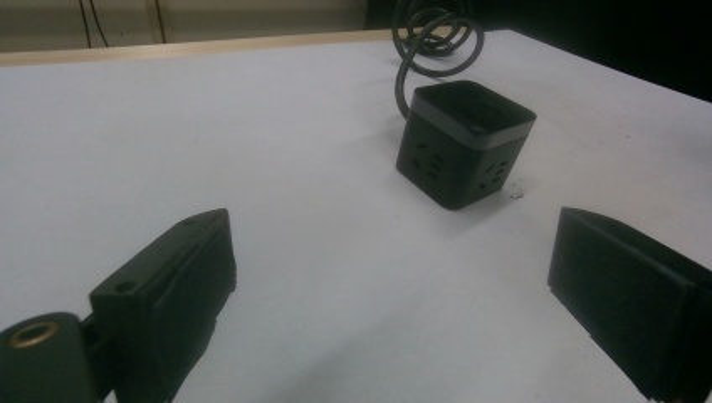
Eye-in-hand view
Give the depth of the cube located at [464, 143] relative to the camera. It's 20.1 cm away.
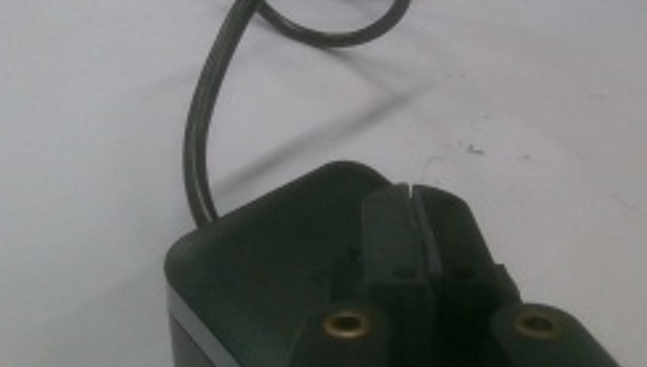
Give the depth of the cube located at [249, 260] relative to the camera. It's 11.9 cm away.
